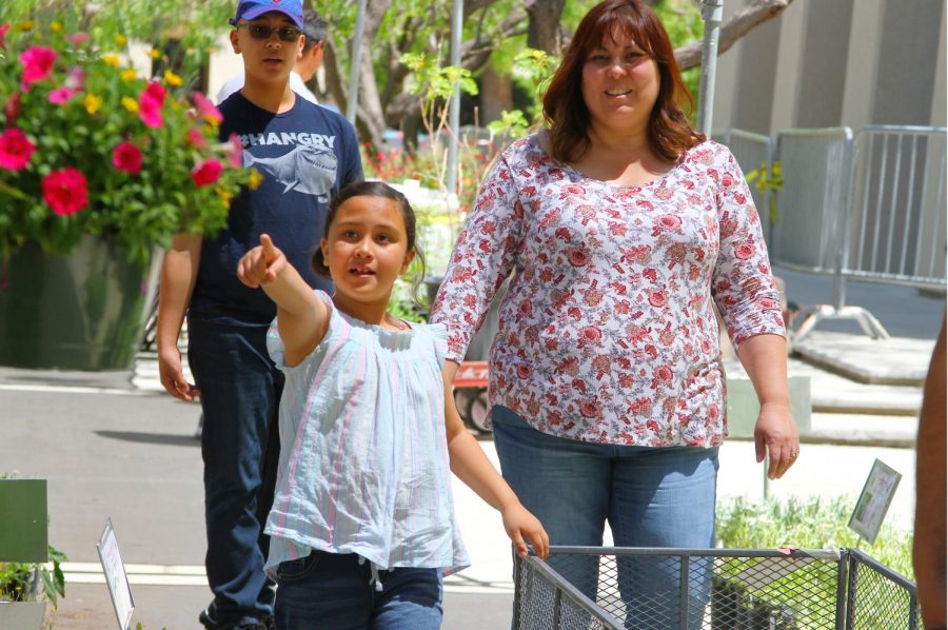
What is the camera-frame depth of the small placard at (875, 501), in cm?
750.0
